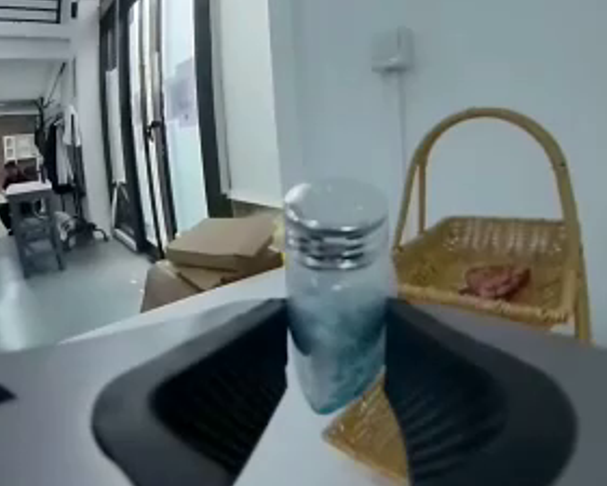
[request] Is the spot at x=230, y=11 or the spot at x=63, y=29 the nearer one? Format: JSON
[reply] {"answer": "spot at x=230, y=11"}
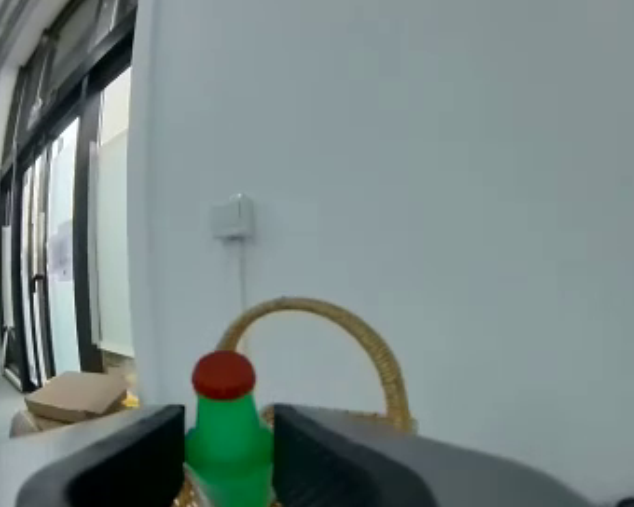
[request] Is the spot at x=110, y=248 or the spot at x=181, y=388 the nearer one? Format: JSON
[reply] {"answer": "spot at x=181, y=388"}
